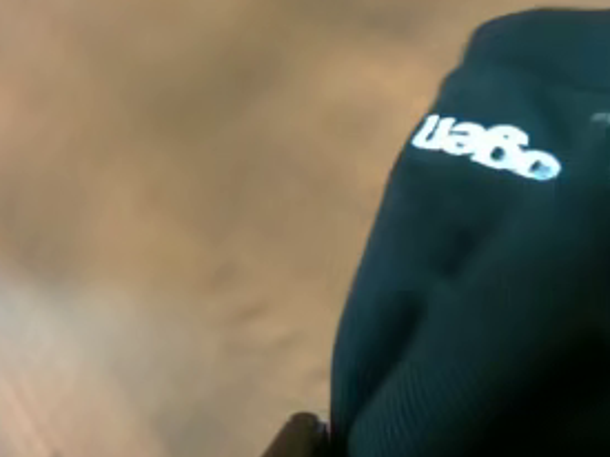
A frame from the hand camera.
(1) Please tell me the depth of the point at 216,391 as seen from the camera. Use cm. Number only.
Solution: 43.9
(2) How far off is the point at 12,380 from whoever took this picture? Use cm. Number only.
Solution: 57.3
(3) Tell me how far into the scene the point at 211,356 sits, measured from the camera. Use cm. Number only.
Solution: 44.4
(4) Can you tell how far the point at 118,189 is from the camera? Use cm. Number only.
Solution: 52.3
(5) How much further away from here is the point at 58,189 than the point at 149,282? Use cm. Number only.
Solution: 8.0
(6) Compute the depth of the point at 114,218 in camera coordinates. Use cm. Number only.
Solution: 52.0
(7) The point at 149,282 from the point at 211,356, distance? Use cm. Number only.
Solution: 7.7
